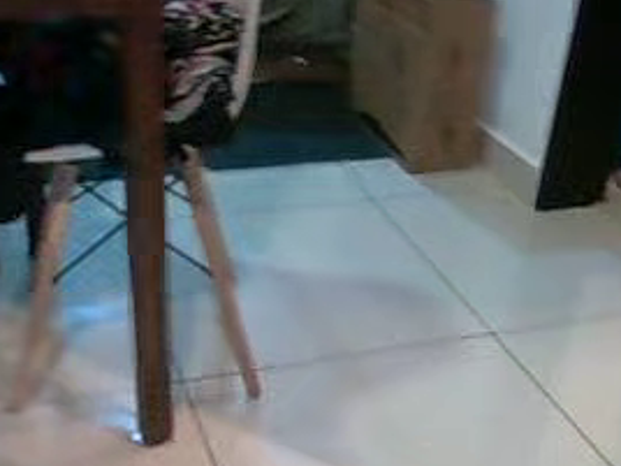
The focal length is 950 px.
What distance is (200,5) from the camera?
4.341 ft

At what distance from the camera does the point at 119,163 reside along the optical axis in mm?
1172

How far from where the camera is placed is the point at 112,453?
1.304 m

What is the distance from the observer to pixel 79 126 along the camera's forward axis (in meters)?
1.250

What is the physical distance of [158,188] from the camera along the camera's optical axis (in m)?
1.140

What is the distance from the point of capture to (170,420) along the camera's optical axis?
1.315m

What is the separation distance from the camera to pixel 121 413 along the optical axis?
4.530 feet

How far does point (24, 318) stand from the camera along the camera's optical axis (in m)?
1.587

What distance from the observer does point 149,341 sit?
4.060ft

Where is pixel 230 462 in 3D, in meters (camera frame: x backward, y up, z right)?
(-1.296, -0.317, -0.110)
